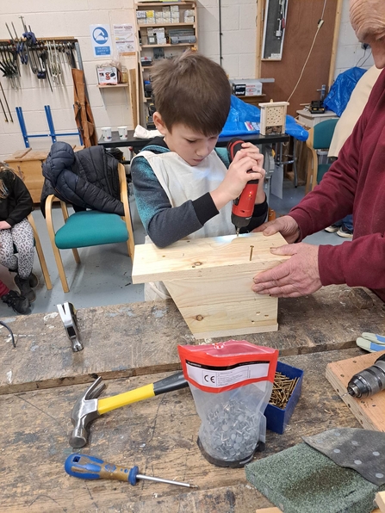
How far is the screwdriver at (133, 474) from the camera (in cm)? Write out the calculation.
Opposite edges: (64, 464), (197, 487)
Actual size across the view ≈ 26.7 cm
Apparent size = sqrt((197 - 64)^2 + (487 - 464)^2) = 135 px
Focal length ≈ 360 px
Depth = focal length * actual size / apparent size = 360 * 26.7 / 135 = 71.2 cm
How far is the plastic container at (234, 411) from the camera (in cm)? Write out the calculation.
Opposite edges: (228, 340), (227, 467)
Actual size across the view ≈ 24.5 cm
Apparent size = sqrt((228 - 227)^2 + (467 - 340)^2) = 127 px
Depth = focal length * actual size / apparent size = 360 * 24.5 / 127 = 69.4 cm
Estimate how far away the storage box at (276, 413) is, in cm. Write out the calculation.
Opposite edges: (293, 366), (275, 433)
Actual size across the view ≈ 15.1 cm
Apparent size = sqrt((293 - 275)^2 + (433 - 366)^2) = 69 px
Depth = focal length * actual size / apparent size = 360 * 15.1 / 69 = 78.8 cm
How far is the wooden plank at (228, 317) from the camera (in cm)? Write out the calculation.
Opposite edges: (184, 320), (278, 310)
Actual size across the view ≈ 28.4 cm
Apparent size = sqrt((278 - 184)^2 + (320 - 310)^2) = 95 px
Depth = focal length * actual size / apparent size = 360 * 28.4 / 95 = 107.6 cm
